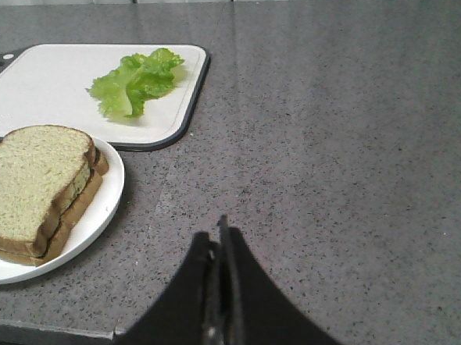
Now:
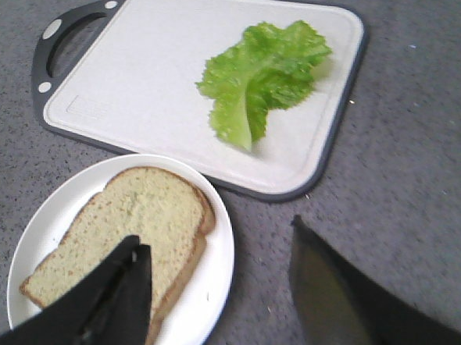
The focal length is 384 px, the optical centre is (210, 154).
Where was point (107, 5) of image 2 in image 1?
[5, 57]
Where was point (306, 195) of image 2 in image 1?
[176, 142]
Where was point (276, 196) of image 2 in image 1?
[154, 143]
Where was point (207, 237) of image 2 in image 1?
[103, 175]
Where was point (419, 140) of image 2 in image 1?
[247, 104]
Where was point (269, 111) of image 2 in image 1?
[145, 101]
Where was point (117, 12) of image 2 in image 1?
[15, 60]
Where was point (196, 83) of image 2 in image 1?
[86, 89]
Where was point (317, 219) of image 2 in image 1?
[185, 153]
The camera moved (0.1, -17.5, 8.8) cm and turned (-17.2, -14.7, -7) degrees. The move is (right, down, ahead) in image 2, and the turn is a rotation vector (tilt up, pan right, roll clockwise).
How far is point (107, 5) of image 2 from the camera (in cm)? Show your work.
Match in image 1: (5, 57)
Lens distortion: small
Without the rotation = (5, 57) rotated by (17.2, 14.7, 7) degrees = (121, -84)
Disparity in y = -84 − 5 = -89 px
Pixels from centre = -84 − 154 = -238 px
Depth = (focal length × move down − pixels from centre × move ahead) / disparity = (384 × (-17.5) − (-238) × 8.8) / (-89) = (-6720 − (-2094.4)) / (-89) = -4625.6 / (-89) = 52.0 cm
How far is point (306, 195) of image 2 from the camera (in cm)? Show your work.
Match in image 1: (176, 142)
Lens distortion: small
Without the rotation = (176, 142) rotated by (17.2, 14.7, 7) degrees = (286, 23)
Disparity in y = 23 − 195 = -172 px
Pixels from centre = 23 − 154 = -131 px
Depth = (focal length × move down − pixels from centre × move ahead) / disparity = (384 × (-17.5) − (-131) × 8.8) / (-172) = (-6720 − (-1152.8)) / (-172) = -5567.2 / (-172) = 32.4 cm
